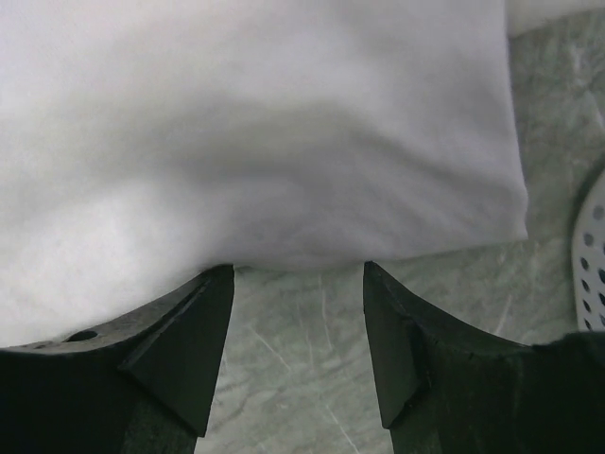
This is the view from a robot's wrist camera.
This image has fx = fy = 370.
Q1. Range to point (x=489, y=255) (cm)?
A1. Point (x=489, y=255) sits about 17.0 centimeters away.

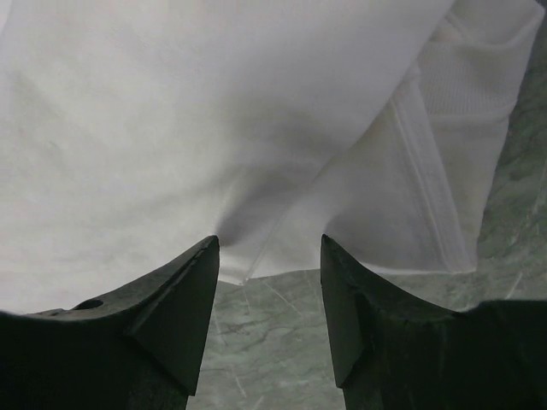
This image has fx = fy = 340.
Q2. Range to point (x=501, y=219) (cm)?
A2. Point (x=501, y=219) sits about 14.4 centimeters away.

